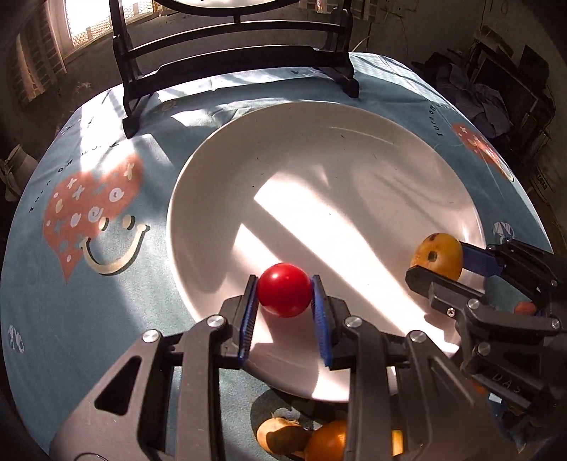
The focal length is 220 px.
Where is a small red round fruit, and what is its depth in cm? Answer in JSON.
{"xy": [284, 294], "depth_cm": 10.4}
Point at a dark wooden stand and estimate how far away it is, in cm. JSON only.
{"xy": [234, 60], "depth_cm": 25.5}
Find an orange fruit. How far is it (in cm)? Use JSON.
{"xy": [439, 254], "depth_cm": 10.4}
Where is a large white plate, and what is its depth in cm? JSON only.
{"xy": [319, 142], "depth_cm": 20.5}
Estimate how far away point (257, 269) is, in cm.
14.1
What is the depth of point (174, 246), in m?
0.116
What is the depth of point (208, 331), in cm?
7.1
